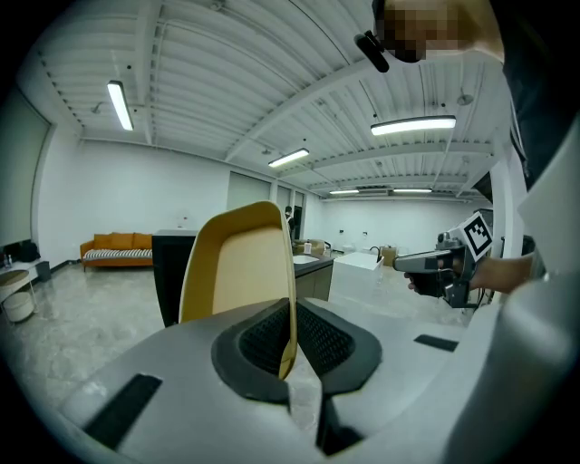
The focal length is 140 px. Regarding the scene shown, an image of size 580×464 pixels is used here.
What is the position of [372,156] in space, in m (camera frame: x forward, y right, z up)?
(2.445, 1.723, 1.607)

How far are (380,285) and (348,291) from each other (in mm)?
1097

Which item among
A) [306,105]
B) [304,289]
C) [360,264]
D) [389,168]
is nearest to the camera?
[304,289]

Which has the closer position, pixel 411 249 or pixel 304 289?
pixel 304 289

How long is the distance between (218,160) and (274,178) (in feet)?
6.341

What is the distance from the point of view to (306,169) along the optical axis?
3674 millimetres

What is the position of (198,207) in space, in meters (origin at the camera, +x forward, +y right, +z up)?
(2.970, -2.289, 0.609)

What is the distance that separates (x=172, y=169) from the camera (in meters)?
2.437

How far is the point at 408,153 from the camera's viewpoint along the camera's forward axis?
1926 mm

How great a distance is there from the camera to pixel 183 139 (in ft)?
7.490

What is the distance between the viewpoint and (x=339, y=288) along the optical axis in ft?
7.236

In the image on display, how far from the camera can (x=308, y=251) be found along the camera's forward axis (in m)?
1.792

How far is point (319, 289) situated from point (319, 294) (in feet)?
0.236

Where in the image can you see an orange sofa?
[116, 246]

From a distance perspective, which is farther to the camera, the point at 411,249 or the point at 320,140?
the point at 411,249

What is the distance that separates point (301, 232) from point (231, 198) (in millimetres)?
2721

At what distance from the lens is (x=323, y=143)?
100.99 inches

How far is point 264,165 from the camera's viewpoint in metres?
3.917
